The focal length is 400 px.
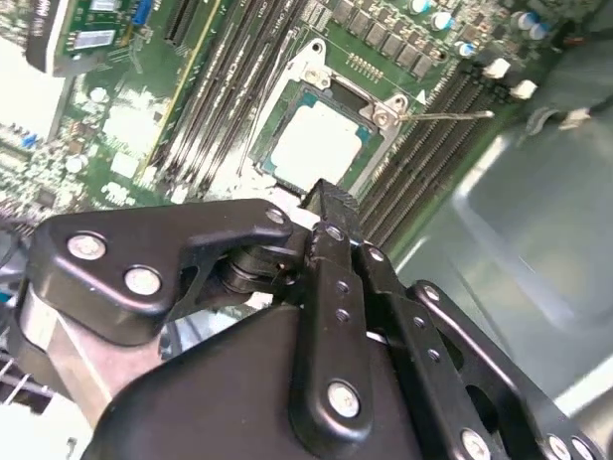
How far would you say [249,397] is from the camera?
0.209 ft

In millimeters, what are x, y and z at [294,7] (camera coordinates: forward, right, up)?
(202, -6, 116)

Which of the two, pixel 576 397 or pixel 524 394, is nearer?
pixel 524 394

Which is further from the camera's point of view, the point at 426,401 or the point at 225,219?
the point at 225,219

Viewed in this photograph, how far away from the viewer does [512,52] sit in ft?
0.716

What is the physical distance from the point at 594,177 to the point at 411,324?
5.32 inches

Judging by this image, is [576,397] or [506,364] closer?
[506,364]

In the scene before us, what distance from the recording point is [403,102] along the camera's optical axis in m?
0.227

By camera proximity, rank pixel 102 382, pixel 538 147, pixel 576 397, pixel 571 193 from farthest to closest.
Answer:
pixel 538 147
pixel 571 193
pixel 576 397
pixel 102 382

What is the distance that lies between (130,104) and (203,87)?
4.4 centimetres

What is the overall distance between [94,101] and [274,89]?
0.102 m

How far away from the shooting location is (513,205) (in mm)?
208

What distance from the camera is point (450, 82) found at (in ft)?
0.733

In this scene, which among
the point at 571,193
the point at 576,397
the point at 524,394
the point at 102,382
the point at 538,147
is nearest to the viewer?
the point at 102,382

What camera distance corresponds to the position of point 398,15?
20.7cm

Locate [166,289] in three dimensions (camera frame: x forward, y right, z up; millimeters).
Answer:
(71, -25, -11)

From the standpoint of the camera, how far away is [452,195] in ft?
0.836

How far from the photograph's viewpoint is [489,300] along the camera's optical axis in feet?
0.624

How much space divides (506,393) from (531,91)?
0.578 ft

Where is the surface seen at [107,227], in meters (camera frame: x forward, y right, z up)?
(0.077, -0.039, 0.001)

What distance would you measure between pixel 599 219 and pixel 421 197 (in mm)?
106

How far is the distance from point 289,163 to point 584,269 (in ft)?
0.506

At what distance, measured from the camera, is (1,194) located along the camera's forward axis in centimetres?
24.4
